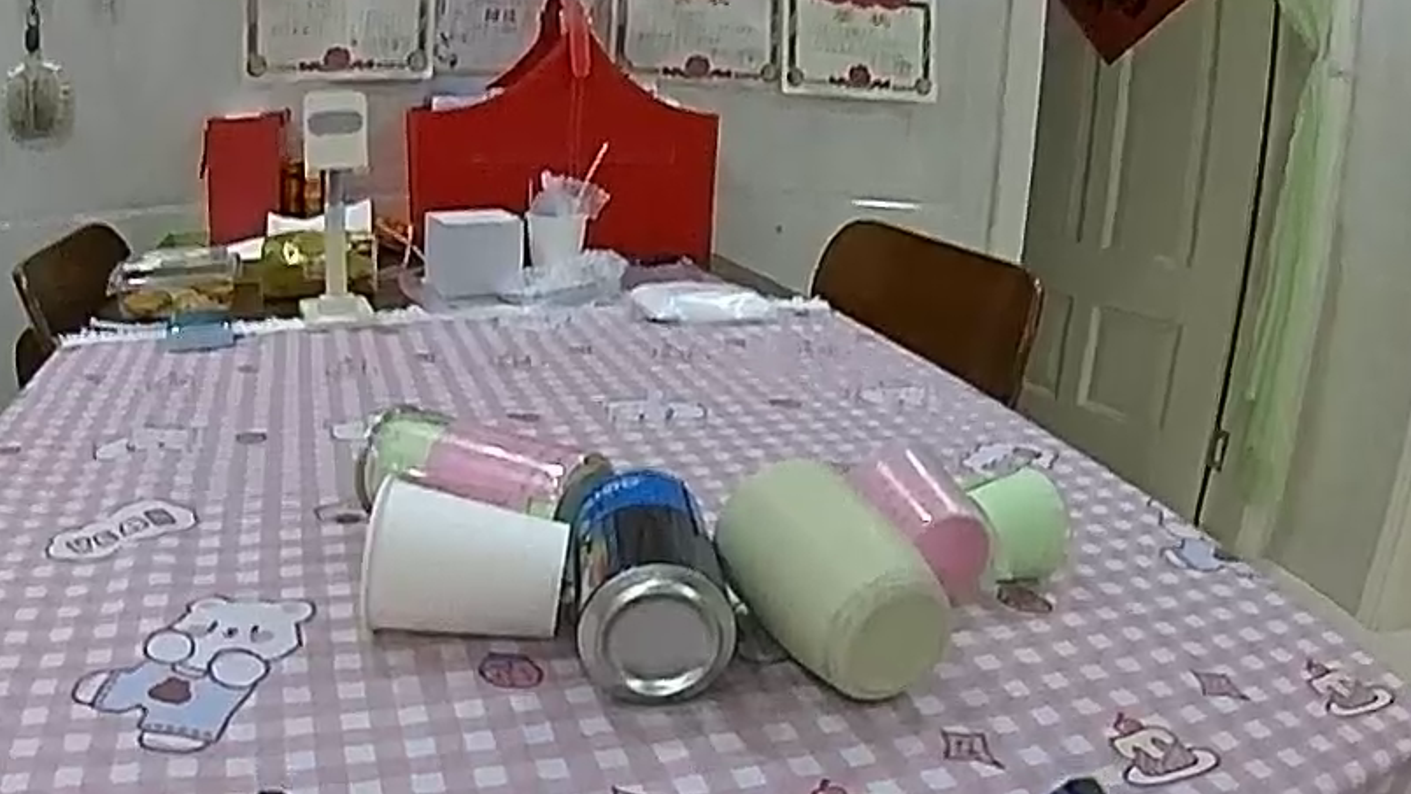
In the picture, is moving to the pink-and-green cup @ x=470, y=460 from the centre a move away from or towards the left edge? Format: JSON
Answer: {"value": "towards"}
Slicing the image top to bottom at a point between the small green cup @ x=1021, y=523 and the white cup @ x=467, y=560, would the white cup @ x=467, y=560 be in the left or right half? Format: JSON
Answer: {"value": "left"}
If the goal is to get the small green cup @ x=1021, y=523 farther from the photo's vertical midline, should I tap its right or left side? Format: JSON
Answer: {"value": "left"}
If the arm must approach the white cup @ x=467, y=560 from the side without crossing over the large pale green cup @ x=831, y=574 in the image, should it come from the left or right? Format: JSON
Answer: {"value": "left"}
